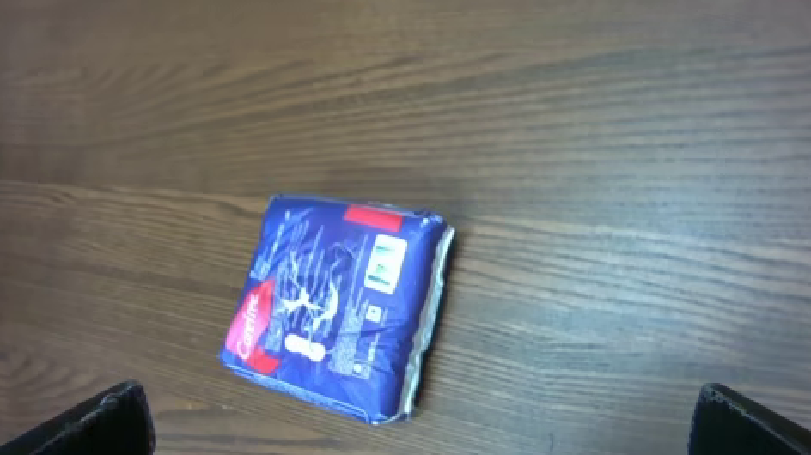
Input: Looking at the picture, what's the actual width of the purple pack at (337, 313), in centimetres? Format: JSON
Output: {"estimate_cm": 12.3}
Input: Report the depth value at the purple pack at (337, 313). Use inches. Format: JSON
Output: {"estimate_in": 13.1}
